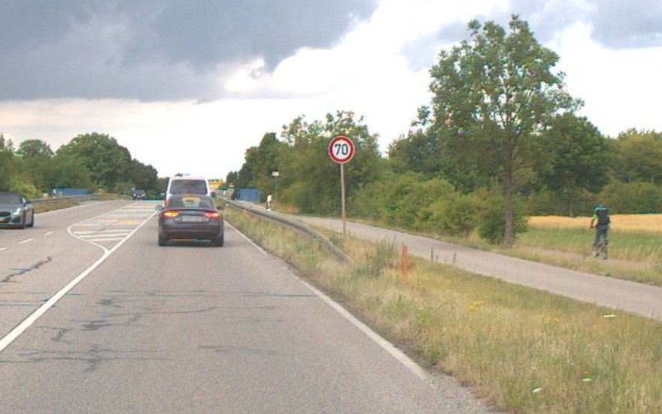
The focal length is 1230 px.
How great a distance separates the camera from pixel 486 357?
33.4ft

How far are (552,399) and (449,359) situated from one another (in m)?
2.44

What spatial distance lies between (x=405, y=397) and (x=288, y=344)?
3.20m

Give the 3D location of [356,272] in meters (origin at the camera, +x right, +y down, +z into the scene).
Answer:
(0.38, 0.95, 18.88)

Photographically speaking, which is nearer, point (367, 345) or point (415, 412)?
point (415, 412)

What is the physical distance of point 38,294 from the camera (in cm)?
1756

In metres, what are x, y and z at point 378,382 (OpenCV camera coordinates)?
(0.38, 1.36, 10.04)

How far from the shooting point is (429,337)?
37.9 feet

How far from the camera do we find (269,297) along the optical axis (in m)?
17.7

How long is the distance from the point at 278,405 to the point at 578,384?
209cm

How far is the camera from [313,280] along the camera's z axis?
20.9 metres

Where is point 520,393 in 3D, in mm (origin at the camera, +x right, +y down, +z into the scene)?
(1317, 1245, 8780)

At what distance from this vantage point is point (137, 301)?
54.9 ft

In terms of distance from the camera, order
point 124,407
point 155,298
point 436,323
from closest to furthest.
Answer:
point 124,407
point 436,323
point 155,298

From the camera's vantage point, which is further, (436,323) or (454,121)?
(454,121)

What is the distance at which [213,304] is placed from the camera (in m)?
16.6

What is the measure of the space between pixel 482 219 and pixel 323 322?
2691 cm

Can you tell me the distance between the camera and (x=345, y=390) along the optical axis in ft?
31.6

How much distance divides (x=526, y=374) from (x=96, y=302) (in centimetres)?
860

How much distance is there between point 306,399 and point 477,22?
30.1m

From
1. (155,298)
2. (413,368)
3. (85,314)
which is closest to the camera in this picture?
(413,368)

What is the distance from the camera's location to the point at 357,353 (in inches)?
468

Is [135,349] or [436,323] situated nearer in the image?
[135,349]
